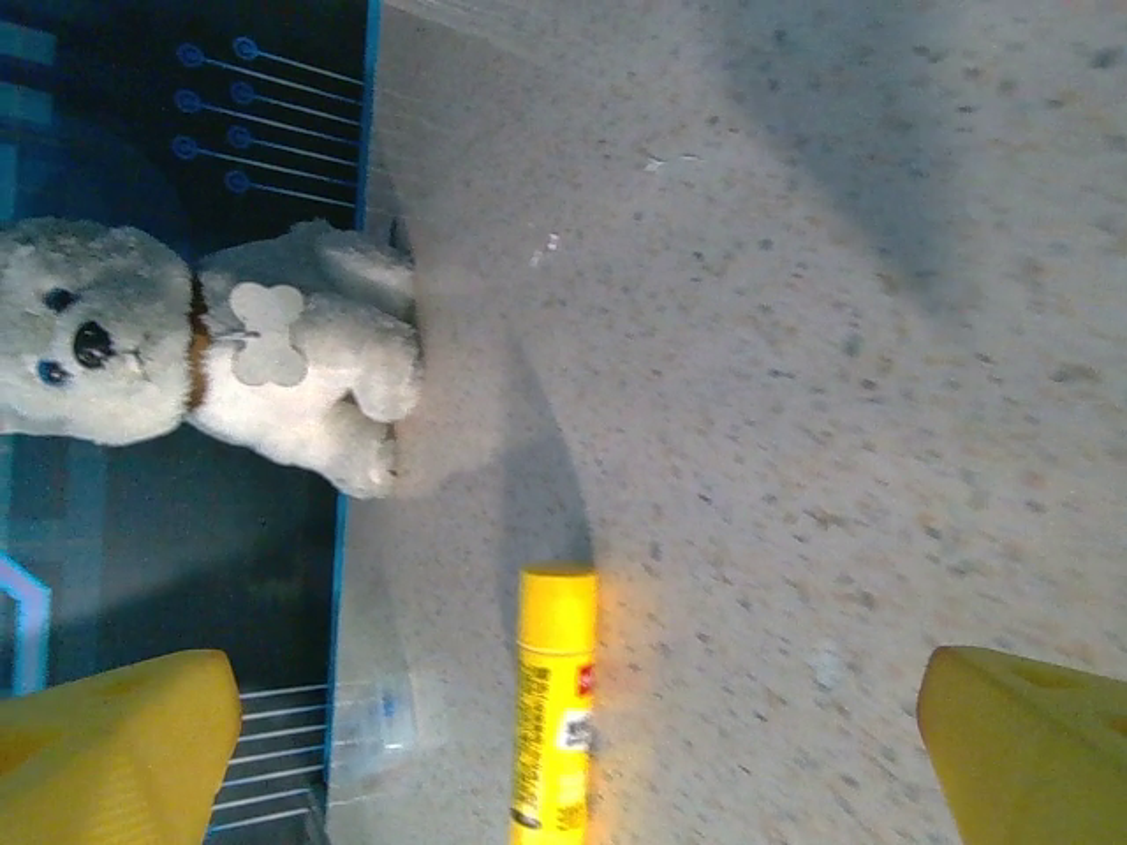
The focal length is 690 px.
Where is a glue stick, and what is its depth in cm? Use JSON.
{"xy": [557, 590], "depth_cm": 21.7}
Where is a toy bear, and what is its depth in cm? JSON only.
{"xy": [275, 344], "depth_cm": 35.4}
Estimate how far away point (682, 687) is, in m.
0.19
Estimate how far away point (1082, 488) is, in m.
0.11
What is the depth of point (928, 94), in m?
0.14
